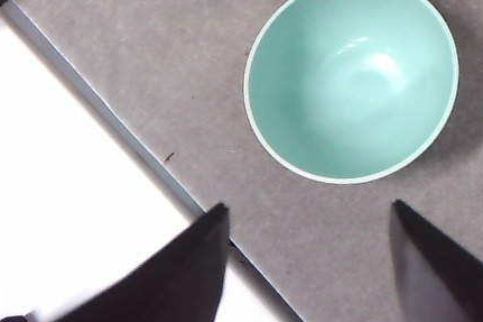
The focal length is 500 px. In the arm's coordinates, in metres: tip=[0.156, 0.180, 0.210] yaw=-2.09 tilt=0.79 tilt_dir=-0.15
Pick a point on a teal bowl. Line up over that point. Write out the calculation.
Teal bowl: pixel (351, 79)
Going straight down, the gripper lands at: (416, 259)
Error right in the image ≈ -0.033 m
Error up in the image ≈ 0.112 m
Image right, in the arm's axes = (cos(yaw), sin(yaw)) = (cos(-2.09), sin(-2.09)) = (-0.496, -0.868)
Image up, in the arm's axes = (-sin(yaw), cos(yaw)) = (0.868, -0.496)
Move = error right × image right + error up × image up = -0.033 × (-0.496, -0.868) + 0.112 × (0.868, -0.496) = (0.114, -0.027) m
New position = tip + move = (0.156, 0.180) + (0.114, -0.027) = (0.270, 0.153) m
Length of the move = √(0.114² + (-0.027)²) = 0.117 m
Lined up already (within 0.02 m)? 0.117 ≥ 0.02, so no
